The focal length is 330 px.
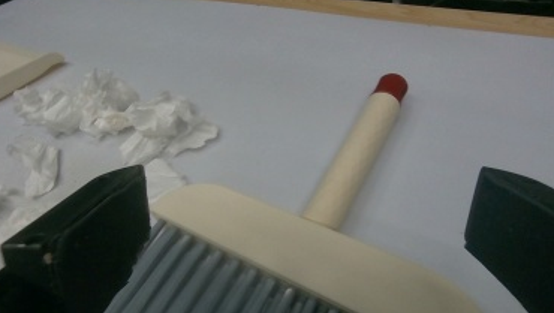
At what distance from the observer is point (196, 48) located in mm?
342

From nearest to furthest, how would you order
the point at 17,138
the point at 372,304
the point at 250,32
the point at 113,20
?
1. the point at 372,304
2. the point at 17,138
3. the point at 250,32
4. the point at 113,20

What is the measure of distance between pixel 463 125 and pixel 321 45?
6.18 inches

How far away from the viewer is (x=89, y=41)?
379 millimetres

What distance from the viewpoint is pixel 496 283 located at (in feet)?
0.511

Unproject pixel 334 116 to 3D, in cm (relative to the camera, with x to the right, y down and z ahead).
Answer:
(4.4, -3.1, 25.0)

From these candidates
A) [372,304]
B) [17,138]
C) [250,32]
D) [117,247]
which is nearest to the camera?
[117,247]

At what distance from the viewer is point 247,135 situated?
0.241m

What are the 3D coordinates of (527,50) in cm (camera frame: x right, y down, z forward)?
(22.4, -9.5, 29.2)

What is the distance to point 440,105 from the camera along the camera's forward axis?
9.79 inches

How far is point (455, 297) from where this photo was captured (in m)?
0.146

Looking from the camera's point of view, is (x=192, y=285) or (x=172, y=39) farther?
(x=172, y=39)

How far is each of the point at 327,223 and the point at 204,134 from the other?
11.7cm

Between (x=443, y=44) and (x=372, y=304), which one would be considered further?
(x=443, y=44)

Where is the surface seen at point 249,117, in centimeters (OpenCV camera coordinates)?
(-2.2, -3.1, 25.6)

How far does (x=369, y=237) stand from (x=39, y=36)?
0.454 m

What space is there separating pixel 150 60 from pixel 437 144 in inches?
10.97

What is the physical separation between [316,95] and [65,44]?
312 mm

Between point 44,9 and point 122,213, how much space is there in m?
0.547

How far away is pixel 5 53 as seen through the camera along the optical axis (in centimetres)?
36.8

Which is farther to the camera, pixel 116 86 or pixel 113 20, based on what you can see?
pixel 113 20

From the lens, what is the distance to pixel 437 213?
18.5 cm

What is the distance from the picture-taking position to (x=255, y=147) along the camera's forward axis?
0.760 feet
